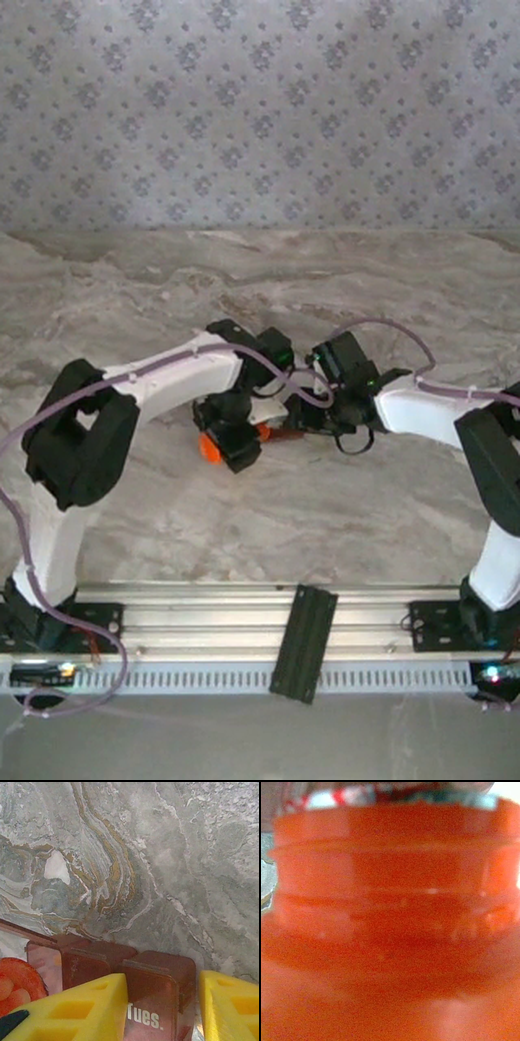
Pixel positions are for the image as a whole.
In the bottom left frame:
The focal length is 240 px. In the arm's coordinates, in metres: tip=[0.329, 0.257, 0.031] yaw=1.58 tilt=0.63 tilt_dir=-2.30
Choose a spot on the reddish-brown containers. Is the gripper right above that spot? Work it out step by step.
Reddish-brown containers: pixel (160, 978)
Where the gripper would land: (163, 983)
Offset right in the image ≈ 0.002 m
Offset up in the image ≈ 0.004 m
Image right, in the arm's axes = (cos(yaw), sin(yaw)) = (cos(1.58), sin(1.58)) = (-0.009, 1.000)
Image up, in the arm's axes = (-sin(yaw), cos(yaw)) = (-1.000, -0.009)
Move = offset right · image right + offset up · image up = 0.002 · (-0.009, 1.000) + 0.004 · (-1.000, -0.009) = (-0.004, 0.002) m
New position = tip + move = (0.329, 0.257) + (-0.004, 0.002) = (0.325, 0.259) m
Distance to move = √((-0.004)² + 0.002²) = 0.004 m
Lined up (within 0.02 m)? 0.004 < 0.02, so yes
